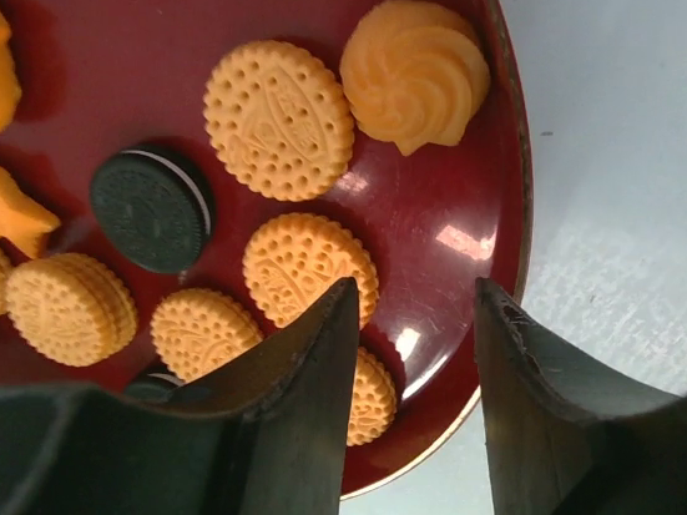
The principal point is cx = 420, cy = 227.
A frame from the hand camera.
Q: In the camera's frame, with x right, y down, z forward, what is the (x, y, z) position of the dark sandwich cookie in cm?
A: -9.2, -0.6, 18.2
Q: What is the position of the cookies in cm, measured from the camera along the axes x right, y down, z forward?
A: -4.1, -3.1, 15.3
